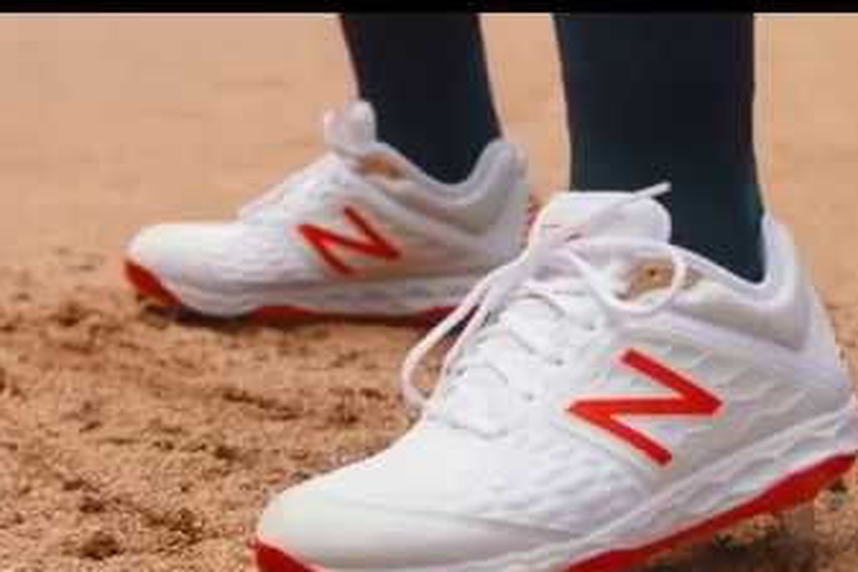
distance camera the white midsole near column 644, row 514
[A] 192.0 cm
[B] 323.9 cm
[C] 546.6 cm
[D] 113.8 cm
D
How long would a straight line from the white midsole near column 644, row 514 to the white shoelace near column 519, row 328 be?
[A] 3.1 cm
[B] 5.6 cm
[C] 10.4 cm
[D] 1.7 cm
C
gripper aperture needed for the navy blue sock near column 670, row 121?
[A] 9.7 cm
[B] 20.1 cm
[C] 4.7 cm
A
